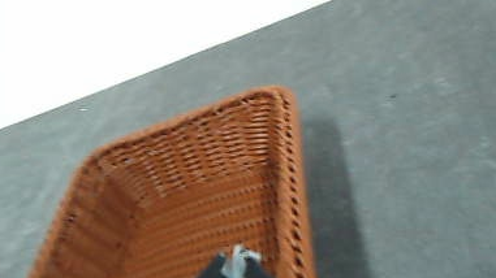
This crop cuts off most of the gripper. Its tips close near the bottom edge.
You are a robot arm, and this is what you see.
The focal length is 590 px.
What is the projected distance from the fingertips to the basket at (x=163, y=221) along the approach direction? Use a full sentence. Moving straight along its axis, the tool tip reaches the level of the basket at (x=163, y=221) after 31.0 centimetres.
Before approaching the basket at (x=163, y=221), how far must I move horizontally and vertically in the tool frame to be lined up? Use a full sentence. To line the gripper up with the basket at (x=163, y=221) in its own frame, it should move 6.1 centimetres to the left and 15.2 centimetres down.
